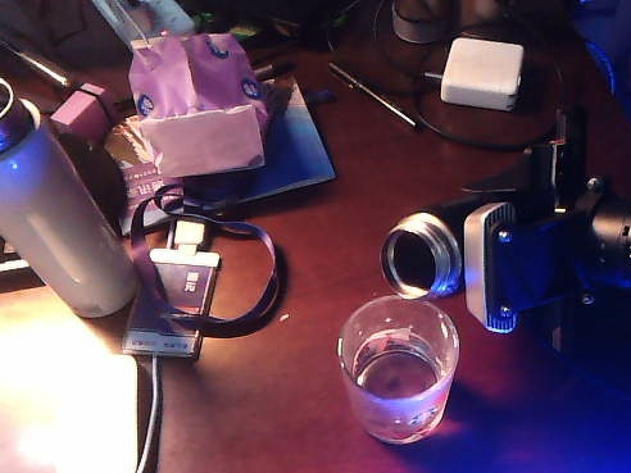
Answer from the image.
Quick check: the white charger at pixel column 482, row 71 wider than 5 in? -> no
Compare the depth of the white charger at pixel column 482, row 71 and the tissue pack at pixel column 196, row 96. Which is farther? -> Probably the white charger.
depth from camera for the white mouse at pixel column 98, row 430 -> The white mouse at pixel column 98, row 430 sits about 44.1 cm away.
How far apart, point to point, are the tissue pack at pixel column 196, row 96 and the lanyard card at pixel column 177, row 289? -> Roughly 16.7 cm.
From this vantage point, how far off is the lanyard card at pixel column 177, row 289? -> The lanyard card at pixel column 177, row 289 sits about 50.9 cm away.
